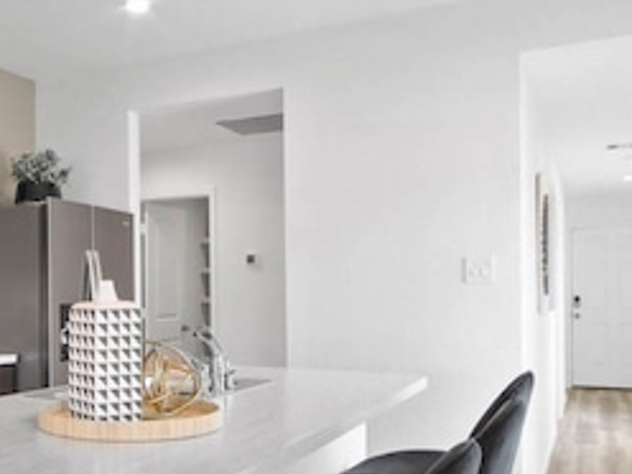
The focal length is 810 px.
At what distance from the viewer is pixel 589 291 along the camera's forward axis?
1001 cm

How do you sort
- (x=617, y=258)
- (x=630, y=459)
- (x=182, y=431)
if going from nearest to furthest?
1. (x=182, y=431)
2. (x=630, y=459)
3. (x=617, y=258)

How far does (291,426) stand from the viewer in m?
1.73

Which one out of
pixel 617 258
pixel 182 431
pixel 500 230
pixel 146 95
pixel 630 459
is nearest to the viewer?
pixel 182 431

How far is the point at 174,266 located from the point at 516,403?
548cm

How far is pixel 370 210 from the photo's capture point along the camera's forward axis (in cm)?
415

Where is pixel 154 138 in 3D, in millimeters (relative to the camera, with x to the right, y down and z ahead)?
(-1326, -803, 6497)

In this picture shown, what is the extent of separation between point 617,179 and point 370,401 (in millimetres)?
7163

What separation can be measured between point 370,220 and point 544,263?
1.66 meters

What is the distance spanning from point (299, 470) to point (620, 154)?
17.6 ft

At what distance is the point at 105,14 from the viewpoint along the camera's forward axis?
3.89 metres

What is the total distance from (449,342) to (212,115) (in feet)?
7.83

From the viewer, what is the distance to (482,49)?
4.01 meters

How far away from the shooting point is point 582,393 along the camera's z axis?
9.51 m

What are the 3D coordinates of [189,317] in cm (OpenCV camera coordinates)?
(-113, 71, 707)

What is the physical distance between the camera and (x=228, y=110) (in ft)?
16.9

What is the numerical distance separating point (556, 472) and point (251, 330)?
248 cm

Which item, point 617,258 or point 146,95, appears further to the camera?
point 617,258

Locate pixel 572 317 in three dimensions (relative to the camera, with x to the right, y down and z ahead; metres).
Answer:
(2.87, 0.95, 10.04)

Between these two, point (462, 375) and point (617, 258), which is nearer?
point (462, 375)

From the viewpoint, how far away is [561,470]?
5.41 metres

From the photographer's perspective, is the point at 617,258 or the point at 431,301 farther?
the point at 617,258

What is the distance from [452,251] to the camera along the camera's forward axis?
3998 millimetres
